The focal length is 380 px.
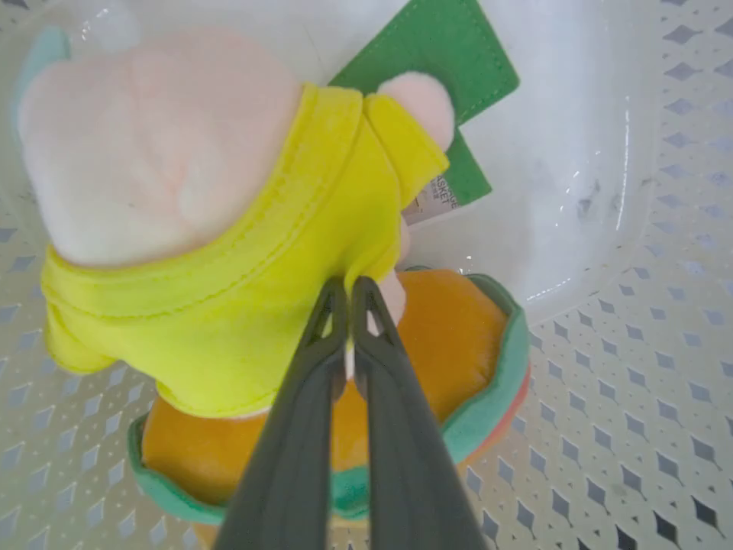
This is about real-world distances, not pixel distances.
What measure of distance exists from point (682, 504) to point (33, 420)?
0.23 meters

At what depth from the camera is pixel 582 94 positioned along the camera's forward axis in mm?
153

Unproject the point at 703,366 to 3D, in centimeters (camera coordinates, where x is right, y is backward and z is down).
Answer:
(12.4, -13.7, 3.4)

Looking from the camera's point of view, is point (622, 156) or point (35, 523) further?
point (622, 156)

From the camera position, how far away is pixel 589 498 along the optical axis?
0.13 m

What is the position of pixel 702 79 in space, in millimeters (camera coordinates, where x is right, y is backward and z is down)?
(117, -124, -68)

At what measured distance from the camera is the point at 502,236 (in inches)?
7.21

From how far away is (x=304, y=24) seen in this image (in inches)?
5.44

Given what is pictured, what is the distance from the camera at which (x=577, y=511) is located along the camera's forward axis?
0.13 m

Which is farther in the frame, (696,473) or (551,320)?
(551,320)

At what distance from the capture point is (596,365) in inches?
6.41

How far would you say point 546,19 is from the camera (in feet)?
0.46

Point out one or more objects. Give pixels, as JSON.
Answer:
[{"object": "paper label", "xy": [440, 69]}]

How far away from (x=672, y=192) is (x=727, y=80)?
0.05 metres

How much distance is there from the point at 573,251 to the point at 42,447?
243 millimetres

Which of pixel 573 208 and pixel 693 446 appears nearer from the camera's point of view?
pixel 693 446

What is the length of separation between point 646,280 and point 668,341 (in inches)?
1.13

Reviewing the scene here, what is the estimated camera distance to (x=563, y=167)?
168 mm
